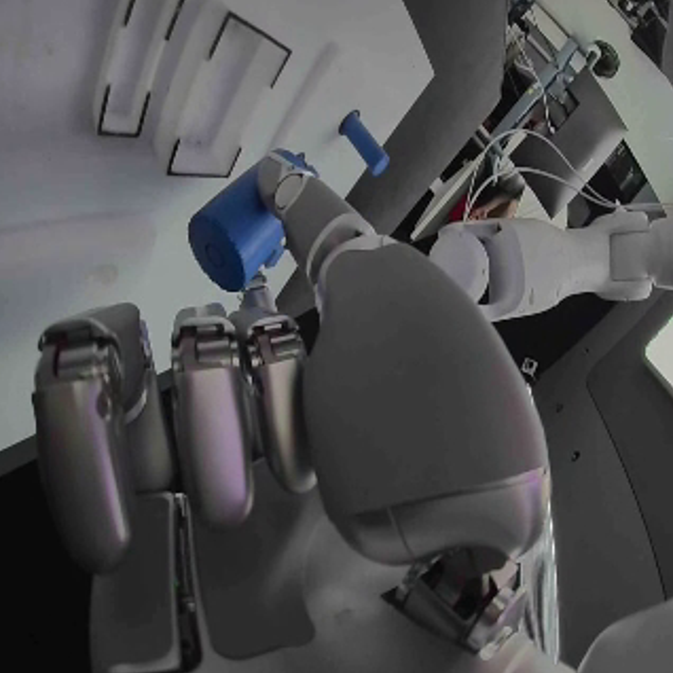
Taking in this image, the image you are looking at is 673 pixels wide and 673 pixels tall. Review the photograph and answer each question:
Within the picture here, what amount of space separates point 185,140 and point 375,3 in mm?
137

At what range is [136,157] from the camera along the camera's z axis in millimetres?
106

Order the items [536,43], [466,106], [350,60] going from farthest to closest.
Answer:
[536,43], [466,106], [350,60]

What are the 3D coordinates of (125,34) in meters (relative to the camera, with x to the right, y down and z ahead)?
(-0.079, -0.085, 0.061)

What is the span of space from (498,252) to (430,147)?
0.210m

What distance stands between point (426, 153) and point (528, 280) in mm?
254

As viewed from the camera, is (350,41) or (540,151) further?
(540,151)

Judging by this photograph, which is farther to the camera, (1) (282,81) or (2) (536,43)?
(2) (536,43)

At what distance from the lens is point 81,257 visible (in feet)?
0.391

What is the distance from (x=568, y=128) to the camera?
95.1cm

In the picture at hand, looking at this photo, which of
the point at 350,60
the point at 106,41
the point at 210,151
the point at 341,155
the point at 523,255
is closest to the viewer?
the point at 106,41

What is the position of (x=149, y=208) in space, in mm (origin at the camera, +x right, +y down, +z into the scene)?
(-109, -56, 136)

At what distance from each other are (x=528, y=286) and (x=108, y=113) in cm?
41.4

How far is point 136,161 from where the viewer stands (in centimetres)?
10.8

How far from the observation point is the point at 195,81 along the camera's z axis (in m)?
0.098

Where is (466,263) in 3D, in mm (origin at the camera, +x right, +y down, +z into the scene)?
(150, -63, 302)

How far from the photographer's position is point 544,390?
8.473ft

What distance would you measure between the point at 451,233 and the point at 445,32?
181 millimetres

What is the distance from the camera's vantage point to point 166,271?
192mm

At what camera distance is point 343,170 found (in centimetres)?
27.3

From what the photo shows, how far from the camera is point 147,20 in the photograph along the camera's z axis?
0.063 metres

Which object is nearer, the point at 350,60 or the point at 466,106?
the point at 350,60

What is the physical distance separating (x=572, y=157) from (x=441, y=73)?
134.9 centimetres
